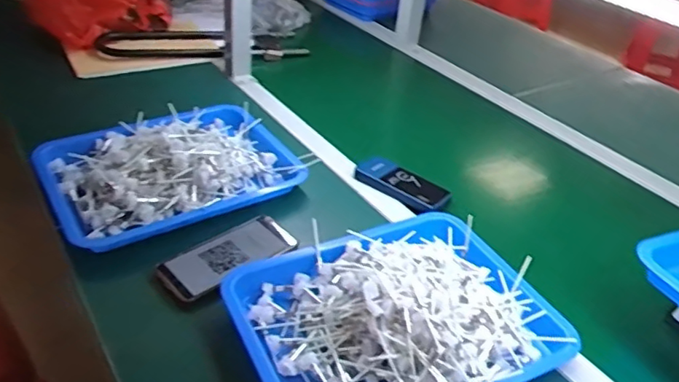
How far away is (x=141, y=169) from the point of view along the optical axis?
0.787m

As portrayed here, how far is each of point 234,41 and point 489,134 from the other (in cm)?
96.7

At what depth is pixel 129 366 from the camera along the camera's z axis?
660mm

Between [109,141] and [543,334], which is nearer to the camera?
[543,334]

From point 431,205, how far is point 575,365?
11.93 inches

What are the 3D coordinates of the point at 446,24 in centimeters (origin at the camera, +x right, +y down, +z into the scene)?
(32.3, -50.1, 173.4)

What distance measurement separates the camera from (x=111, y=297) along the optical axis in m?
0.675

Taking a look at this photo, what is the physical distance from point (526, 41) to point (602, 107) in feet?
2.055

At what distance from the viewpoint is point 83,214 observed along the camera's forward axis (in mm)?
739

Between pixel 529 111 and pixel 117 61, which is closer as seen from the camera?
pixel 117 61

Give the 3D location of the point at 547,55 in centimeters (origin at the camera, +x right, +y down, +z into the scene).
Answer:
(65.5, -42.5, 181.5)

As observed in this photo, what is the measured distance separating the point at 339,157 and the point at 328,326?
788 mm

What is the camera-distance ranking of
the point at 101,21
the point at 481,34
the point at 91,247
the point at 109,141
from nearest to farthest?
the point at 91,247 < the point at 109,141 < the point at 101,21 < the point at 481,34

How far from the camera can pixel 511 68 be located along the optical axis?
1848mm

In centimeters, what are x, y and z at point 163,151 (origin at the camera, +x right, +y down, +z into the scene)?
(-24.5, -5.5, 80.2)

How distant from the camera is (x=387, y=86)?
4.923ft

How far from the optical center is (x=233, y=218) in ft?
2.624

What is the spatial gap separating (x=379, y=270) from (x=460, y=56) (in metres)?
1.325

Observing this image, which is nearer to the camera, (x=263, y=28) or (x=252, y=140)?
(x=252, y=140)

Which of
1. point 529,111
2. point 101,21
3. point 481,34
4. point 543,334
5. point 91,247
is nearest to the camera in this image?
point 543,334

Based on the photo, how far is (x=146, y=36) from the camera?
125.7cm

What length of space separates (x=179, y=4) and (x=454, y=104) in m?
0.800

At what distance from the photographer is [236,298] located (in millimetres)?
657
